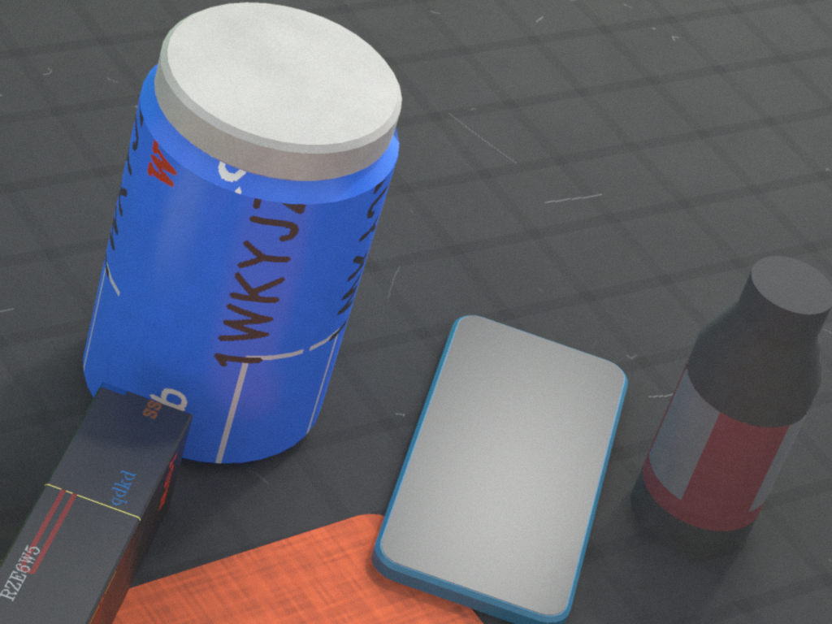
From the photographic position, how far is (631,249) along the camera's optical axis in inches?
40.53

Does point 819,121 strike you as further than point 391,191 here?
Yes

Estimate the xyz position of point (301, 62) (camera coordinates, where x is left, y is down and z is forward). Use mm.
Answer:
(38, -82, 816)

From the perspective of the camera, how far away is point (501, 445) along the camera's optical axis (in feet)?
2.97

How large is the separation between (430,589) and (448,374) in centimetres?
10.7

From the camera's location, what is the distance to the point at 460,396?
0.92 metres

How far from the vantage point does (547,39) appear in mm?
1135

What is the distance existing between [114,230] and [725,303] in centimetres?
29.0

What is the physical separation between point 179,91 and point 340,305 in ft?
0.33

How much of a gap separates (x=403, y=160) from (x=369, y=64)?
0.698ft

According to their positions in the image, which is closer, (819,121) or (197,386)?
(197,386)

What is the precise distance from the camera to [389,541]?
853 millimetres

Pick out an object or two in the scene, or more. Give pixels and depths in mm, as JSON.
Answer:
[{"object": "phone", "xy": [503, 474], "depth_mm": 893}]

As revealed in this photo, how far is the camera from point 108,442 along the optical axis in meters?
0.80

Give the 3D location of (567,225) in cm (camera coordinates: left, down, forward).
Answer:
(-6.3, -3.6, 103.1)

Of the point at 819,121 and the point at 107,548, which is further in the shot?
the point at 819,121

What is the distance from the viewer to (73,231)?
0.95 m

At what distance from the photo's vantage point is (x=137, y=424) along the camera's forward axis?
2.657 ft
